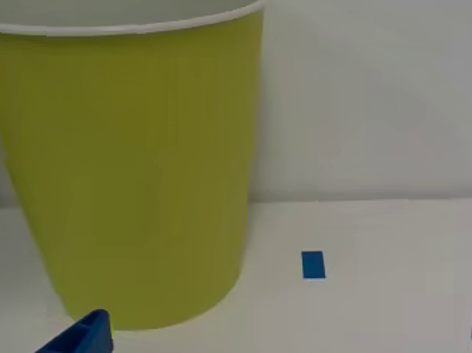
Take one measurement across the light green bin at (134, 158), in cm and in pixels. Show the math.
Physical span ≈ 17.1 cm
Edge pixels: (2, 149), (255, 149)
Apparent span = 255 − 2 = 253 px
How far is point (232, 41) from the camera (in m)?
0.333
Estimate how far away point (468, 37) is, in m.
0.511
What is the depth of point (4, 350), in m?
0.389
